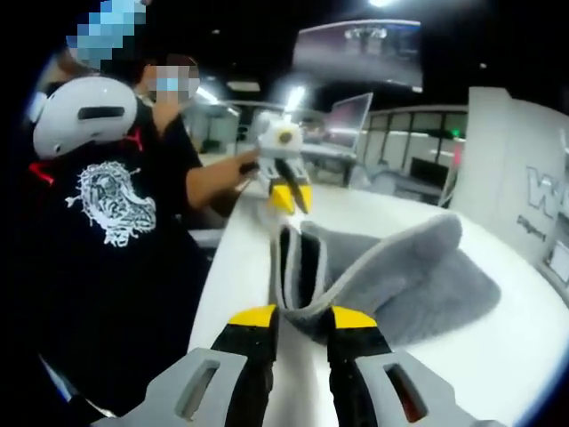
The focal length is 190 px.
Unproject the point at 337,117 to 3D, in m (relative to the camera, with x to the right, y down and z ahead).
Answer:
(0.181, -0.461, 0.737)

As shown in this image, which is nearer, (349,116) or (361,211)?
(361,211)

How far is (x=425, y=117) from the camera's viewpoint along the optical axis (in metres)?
2.936

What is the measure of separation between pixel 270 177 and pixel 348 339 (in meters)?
0.258

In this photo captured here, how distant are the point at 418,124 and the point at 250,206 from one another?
4545 mm

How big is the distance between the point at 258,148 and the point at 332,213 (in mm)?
214

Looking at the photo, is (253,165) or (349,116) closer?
(253,165)

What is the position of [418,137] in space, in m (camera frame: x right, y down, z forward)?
(2.699, -1.866, 3.255)

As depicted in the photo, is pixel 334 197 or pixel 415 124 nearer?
pixel 334 197

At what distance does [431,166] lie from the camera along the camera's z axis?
268.5cm

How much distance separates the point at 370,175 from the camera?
2.384 metres

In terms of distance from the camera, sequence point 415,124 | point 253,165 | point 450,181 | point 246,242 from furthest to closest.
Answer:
point 415,124 → point 450,181 → point 253,165 → point 246,242

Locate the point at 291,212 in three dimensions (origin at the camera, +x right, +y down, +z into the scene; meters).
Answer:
(-0.007, -0.013, 0.258)

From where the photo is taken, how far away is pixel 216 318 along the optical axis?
0.134 metres

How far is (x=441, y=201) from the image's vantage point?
209.5cm

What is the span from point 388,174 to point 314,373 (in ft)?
7.757

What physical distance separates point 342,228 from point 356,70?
64.1 centimetres

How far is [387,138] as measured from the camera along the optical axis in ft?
14.077

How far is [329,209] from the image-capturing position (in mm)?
441

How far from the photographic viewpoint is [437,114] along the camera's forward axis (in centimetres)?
257.7

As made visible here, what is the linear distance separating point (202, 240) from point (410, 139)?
15.189 feet

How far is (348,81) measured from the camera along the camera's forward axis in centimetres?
57.4

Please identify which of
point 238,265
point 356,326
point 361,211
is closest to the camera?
point 356,326
